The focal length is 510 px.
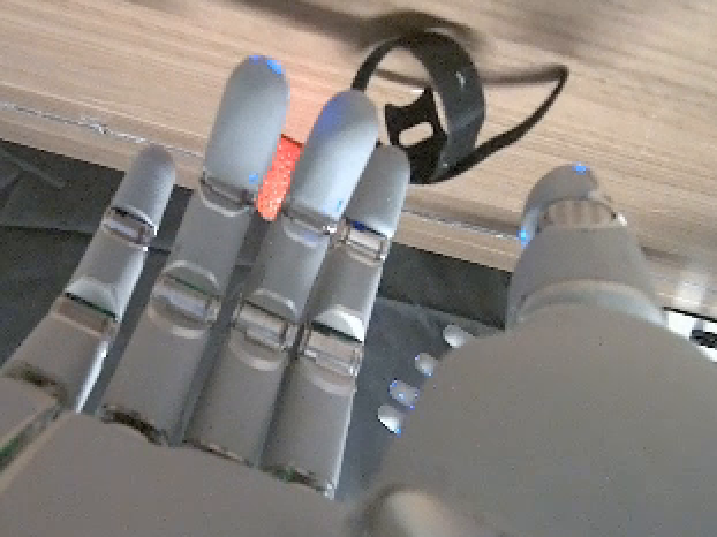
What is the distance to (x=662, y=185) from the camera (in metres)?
0.254

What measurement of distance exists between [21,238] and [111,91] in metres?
0.488

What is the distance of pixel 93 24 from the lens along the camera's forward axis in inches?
7.47

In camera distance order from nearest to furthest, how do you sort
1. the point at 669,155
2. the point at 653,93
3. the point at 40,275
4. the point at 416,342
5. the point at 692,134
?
the point at 653,93 → the point at 692,134 → the point at 669,155 → the point at 40,275 → the point at 416,342

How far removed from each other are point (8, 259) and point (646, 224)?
709 millimetres

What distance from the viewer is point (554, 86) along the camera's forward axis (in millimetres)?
177

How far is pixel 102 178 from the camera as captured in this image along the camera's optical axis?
66.6cm

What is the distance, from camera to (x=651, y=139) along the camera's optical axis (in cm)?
20.4

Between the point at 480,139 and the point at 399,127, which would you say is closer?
the point at 399,127

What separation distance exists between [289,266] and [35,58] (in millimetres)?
217

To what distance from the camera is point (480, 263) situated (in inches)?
31.19

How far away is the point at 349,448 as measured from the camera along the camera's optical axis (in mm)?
762

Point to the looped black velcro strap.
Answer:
(439,100)

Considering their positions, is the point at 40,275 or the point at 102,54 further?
the point at 40,275

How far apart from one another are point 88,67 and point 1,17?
0.158 ft

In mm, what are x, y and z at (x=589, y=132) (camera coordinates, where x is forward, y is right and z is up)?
(208, 76, 42)

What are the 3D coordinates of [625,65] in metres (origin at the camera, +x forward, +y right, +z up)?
(0.158, 0.066, 0.047)

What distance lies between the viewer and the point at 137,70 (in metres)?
0.234
